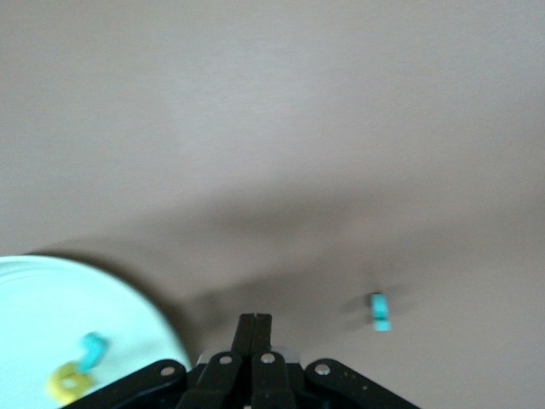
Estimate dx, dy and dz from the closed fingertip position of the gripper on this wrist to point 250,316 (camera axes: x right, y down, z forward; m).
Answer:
(-0.001, -0.011, -0.008)

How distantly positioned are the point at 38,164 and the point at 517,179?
0.33 meters

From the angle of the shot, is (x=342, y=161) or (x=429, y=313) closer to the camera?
(x=342, y=161)

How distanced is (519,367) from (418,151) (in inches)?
7.66

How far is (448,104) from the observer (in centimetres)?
22.7

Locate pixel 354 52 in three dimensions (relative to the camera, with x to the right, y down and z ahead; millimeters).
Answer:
(53, -104, 218)

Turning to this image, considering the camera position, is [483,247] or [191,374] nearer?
[191,374]

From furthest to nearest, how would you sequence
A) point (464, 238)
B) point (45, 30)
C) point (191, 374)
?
point (464, 238) > point (45, 30) > point (191, 374)

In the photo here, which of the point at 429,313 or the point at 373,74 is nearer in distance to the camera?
the point at 373,74

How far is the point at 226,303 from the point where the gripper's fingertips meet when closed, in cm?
7.8

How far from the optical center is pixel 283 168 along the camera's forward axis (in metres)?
0.23

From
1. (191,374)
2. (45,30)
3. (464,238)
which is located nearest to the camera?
(191,374)

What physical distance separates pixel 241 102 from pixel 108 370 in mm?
210

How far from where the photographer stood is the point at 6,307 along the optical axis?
0.22 metres

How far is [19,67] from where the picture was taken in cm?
20.8

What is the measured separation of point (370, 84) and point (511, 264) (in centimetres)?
17.2

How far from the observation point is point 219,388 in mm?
96

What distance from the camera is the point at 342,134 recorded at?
0.23 m

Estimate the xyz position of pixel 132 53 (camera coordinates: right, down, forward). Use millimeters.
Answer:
(-92, -100, 210)

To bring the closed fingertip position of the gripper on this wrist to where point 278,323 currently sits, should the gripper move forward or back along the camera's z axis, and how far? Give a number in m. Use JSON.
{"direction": "forward", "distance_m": 0.079}

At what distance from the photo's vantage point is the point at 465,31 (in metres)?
0.22

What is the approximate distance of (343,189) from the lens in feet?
0.76

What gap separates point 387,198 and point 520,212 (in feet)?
0.34

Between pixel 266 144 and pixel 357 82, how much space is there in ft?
0.24

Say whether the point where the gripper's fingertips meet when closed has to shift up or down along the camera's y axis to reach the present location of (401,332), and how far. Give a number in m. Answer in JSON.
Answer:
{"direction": "down", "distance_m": 0.033}

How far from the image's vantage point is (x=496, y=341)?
10.13 inches

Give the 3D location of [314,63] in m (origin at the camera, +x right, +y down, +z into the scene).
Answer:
(0.026, -0.096, 0.218)
